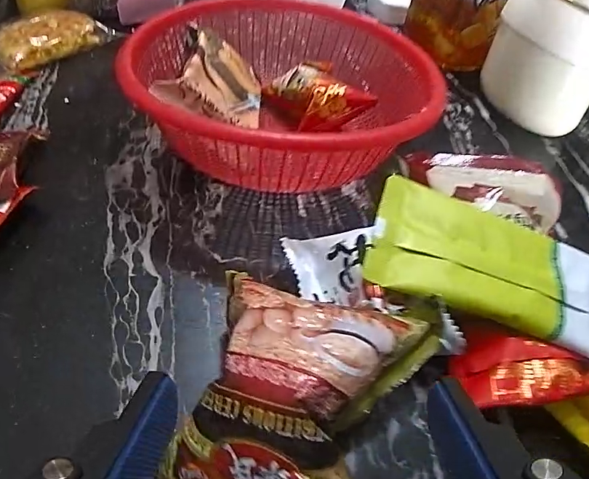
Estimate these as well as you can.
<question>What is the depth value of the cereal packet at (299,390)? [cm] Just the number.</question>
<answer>11.4</answer>
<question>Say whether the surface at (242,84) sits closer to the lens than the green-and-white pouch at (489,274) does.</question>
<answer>No</answer>
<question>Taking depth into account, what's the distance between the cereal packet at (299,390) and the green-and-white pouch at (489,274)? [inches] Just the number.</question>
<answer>3.9</answer>
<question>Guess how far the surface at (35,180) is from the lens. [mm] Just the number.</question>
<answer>223</answer>
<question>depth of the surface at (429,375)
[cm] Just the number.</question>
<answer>18.1</answer>
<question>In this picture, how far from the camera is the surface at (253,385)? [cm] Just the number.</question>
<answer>11.6</answer>
